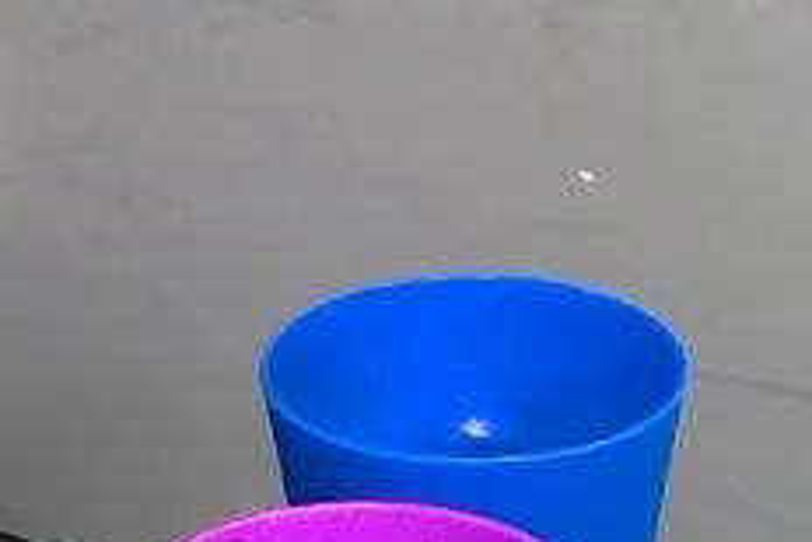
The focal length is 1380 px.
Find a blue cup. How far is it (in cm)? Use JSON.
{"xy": [481, 393], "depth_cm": 21.3}
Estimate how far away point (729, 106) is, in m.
0.57
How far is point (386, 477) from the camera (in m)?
0.17
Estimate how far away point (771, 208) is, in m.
0.58
